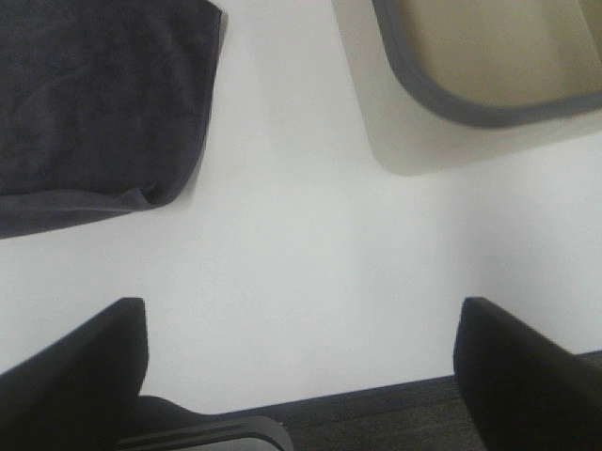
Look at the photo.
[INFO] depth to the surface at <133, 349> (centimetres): 11
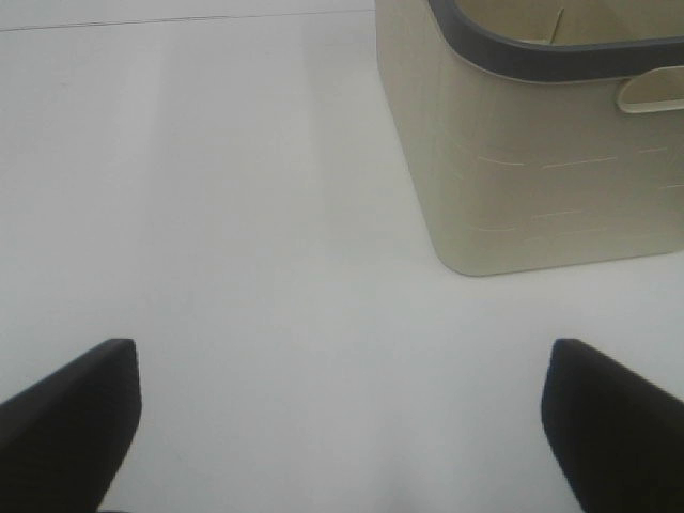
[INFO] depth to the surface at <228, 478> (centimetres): 33
